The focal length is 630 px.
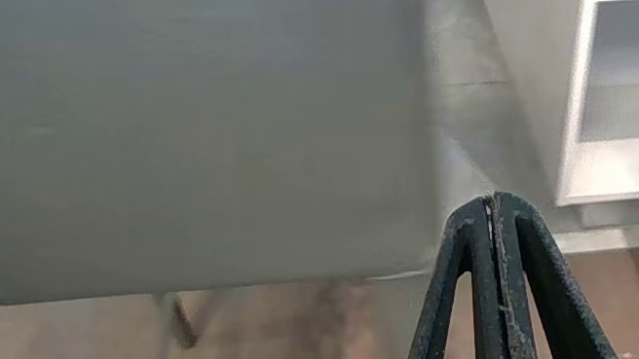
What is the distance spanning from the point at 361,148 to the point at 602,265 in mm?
832

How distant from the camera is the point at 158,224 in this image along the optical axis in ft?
1.063

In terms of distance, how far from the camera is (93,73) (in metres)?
0.276

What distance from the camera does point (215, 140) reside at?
29.2 centimetres

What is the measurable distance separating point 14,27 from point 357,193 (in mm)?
151

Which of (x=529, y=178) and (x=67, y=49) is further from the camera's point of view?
(x=529, y=178)

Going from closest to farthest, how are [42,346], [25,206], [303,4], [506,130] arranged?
[303,4]
[25,206]
[42,346]
[506,130]

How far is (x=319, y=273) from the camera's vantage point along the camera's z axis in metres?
0.341

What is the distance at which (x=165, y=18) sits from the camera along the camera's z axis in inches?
10.22

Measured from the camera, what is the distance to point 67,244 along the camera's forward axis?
0.334 meters

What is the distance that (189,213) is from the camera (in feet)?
1.045

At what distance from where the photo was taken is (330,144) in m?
0.290

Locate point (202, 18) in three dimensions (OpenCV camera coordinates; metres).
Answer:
(-0.043, -0.061, 0.258)

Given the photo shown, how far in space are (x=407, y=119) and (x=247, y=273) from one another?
126 millimetres

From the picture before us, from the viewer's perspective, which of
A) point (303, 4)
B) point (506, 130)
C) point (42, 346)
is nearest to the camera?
point (303, 4)

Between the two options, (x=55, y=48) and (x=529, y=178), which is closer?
(x=55, y=48)

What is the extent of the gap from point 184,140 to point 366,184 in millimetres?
83

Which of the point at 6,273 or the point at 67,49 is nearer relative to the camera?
the point at 67,49

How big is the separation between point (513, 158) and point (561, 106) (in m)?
0.338

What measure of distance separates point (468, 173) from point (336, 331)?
0.446 meters

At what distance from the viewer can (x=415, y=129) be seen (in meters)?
0.283

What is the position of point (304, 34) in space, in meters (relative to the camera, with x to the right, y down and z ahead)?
(-0.005, -0.057, 0.259)

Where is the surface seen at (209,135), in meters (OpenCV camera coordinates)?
(-0.046, -0.018, 0.291)
